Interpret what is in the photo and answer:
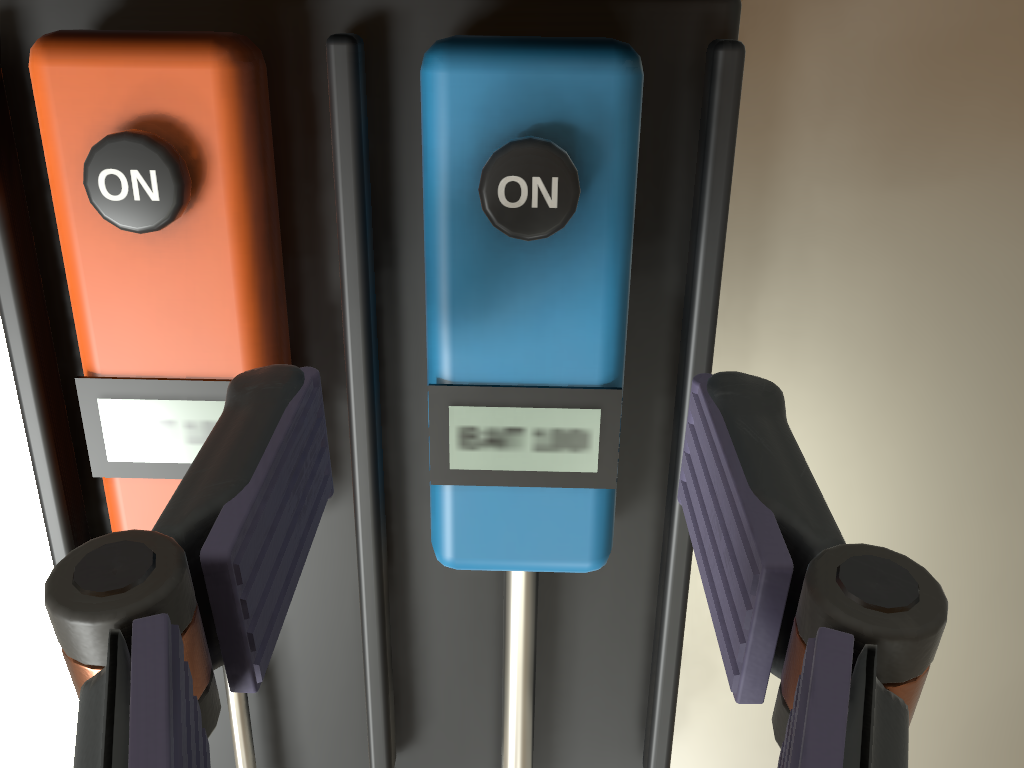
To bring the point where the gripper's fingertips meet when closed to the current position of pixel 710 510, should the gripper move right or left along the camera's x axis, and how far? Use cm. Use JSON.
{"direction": "right", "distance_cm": 2.9}

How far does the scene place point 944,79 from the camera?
18.5cm

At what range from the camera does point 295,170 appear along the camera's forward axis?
0.181 m

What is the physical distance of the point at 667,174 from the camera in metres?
0.180

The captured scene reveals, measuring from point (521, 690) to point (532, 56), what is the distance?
0.144 meters

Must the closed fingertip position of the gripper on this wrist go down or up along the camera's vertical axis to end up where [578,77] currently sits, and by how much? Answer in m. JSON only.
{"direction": "up", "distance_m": 0.067}

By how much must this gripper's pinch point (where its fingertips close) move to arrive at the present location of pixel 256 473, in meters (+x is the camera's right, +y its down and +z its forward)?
(-0.032, -0.002, -0.020)

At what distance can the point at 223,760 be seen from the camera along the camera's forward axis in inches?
9.48

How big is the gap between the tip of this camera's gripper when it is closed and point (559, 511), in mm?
54

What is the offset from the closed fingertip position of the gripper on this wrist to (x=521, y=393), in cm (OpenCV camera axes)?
(0.3, -1.2, 4.0)

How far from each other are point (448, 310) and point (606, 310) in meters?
0.030

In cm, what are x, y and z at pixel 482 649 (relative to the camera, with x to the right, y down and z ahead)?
(-0.7, 6.7, 22.5)

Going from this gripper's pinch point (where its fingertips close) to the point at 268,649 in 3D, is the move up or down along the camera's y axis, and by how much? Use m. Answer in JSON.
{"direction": "down", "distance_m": 0.021}

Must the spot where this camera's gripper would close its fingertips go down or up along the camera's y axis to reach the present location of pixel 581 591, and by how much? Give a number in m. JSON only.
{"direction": "down", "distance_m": 0.037}

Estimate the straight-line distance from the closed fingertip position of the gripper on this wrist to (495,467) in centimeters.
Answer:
4.6

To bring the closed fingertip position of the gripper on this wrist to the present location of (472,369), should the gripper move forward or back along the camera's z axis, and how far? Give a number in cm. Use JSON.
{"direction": "forward", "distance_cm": 3.9}

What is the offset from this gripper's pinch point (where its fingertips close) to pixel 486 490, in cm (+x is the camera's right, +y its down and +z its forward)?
(-0.4, 0.8, 5.0)

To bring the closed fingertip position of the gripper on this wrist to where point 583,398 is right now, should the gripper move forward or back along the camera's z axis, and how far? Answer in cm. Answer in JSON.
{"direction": "forward", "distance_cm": 4.0}

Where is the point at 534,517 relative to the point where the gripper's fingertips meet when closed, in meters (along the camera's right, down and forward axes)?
(0.006, 0.014, 0.052)

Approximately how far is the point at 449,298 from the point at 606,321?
30 millimetres
